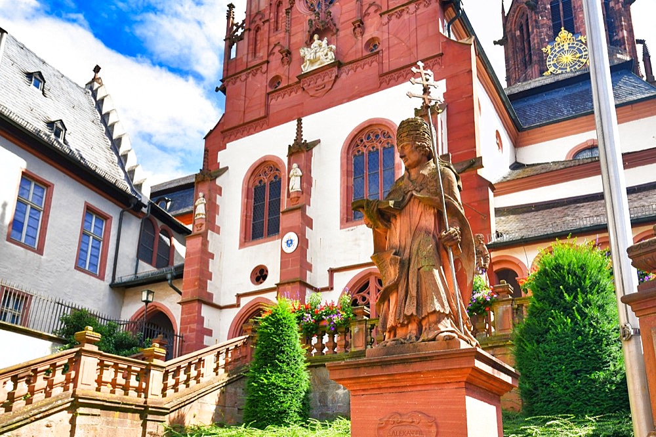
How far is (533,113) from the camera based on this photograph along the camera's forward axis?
30156mm

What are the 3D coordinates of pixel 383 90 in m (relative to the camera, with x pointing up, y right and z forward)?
(4.37, 1.89, 22.77)

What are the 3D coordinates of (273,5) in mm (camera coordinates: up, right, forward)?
(8811, -2267, 27641)

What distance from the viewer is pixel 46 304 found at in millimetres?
21422

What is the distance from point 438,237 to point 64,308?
61.3ft

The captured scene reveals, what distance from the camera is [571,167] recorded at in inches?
896

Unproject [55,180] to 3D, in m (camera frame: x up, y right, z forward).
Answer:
(1.33, -9.46, 23.19)

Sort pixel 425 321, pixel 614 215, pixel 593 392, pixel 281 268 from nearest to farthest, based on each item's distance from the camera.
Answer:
pixel 425 321 < pixel 614 215 < pixel 593 392 < pixel 281 268

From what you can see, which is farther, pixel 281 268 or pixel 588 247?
pixel 281 268

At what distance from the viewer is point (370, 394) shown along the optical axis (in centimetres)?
601

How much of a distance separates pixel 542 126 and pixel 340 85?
9.61m

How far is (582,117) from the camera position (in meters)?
26.9

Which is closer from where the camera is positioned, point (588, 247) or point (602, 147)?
point (602, 147)

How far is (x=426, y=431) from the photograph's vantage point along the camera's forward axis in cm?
556

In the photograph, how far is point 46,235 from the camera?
22500 millimetres

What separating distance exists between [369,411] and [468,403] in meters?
0.92

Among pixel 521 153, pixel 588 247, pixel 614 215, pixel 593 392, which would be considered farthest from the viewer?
pixel 521 153

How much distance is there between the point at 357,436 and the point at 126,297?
21.4 meters

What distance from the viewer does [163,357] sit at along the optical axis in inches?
550

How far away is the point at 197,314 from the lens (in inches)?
889

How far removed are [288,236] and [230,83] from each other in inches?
341

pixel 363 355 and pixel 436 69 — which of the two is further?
pixel 436 69

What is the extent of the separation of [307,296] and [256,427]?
28.0 feet
